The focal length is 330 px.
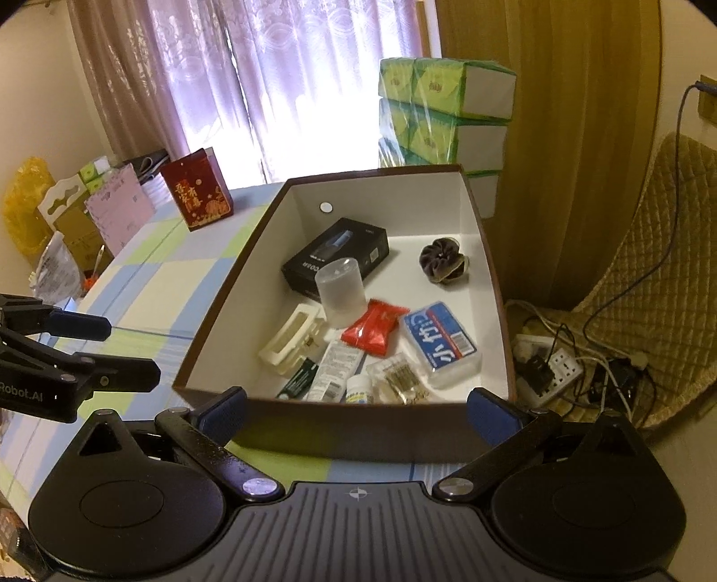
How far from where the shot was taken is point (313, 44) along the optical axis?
109.4 centimetres

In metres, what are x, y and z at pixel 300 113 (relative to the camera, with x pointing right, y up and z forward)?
(-0.261, 0.910, 1.339)

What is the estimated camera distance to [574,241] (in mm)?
707

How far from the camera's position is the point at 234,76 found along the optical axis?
3.885 feet

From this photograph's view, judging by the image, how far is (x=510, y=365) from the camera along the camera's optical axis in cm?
20.2

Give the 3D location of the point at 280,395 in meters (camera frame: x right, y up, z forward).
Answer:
(-0.080, -0.088, 0.335)

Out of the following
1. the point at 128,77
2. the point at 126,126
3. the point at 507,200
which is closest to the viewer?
the point at 507,200

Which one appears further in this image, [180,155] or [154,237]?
[180,155]

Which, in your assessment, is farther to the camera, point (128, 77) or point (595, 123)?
point (128, 77)

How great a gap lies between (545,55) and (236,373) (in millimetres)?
730

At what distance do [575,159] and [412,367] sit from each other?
624 mm

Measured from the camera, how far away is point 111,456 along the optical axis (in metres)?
0.054

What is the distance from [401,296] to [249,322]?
0.187 meters

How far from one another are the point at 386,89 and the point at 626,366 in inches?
29.11

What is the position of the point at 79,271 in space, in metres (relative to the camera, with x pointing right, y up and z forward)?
(-1.149, 0.160, 1.031)

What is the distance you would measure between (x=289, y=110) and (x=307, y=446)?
1510 millimetres

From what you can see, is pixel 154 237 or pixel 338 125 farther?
pixel 338 125

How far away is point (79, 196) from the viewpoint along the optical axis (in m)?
1.146

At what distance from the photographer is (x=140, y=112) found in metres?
1.345

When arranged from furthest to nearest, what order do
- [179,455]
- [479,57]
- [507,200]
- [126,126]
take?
[126,126] → [507,200] → [479,57] → [179,455]

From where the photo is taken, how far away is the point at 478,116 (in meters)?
0.375

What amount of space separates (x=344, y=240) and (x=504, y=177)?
0.437 m

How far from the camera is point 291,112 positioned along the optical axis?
4.378 ft
